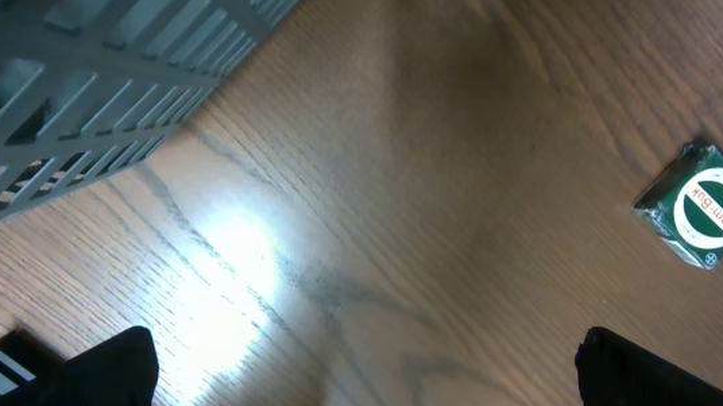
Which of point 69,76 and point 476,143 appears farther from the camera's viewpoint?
point 476,143

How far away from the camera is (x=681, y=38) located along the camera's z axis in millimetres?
304

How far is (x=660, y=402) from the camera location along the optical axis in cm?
7.0

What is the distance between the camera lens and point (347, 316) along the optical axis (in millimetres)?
328

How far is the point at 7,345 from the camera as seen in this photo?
31.8cm

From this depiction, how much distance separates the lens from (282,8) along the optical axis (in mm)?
232

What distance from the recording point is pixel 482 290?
32.8cm

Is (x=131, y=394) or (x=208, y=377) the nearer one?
(x=131, y=394)

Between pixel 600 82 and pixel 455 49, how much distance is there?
107 mm

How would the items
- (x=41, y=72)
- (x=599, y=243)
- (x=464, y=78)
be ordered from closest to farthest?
(x=41, y=72), (x=464, y=78), (x=599, y=243)

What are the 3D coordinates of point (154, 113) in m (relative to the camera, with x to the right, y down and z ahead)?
(-0.098, -0.042, 0.207)

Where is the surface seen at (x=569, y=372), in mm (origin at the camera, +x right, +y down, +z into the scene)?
(163, 133, 340)

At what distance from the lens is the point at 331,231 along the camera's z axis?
1.041 feet

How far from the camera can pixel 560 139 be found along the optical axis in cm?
31.2

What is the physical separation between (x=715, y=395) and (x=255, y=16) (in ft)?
0.68

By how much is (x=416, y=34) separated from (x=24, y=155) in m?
0.24

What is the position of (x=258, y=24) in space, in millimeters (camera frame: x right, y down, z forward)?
(-53, -91, 223)

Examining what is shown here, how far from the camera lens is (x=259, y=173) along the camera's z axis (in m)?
0.31

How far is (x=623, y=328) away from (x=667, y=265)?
5.8 cm

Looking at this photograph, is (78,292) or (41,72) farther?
(78,292)

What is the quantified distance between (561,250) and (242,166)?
241 mm

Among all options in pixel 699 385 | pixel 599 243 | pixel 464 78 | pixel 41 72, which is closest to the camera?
pixel 699 385

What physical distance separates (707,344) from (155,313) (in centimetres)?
42.5
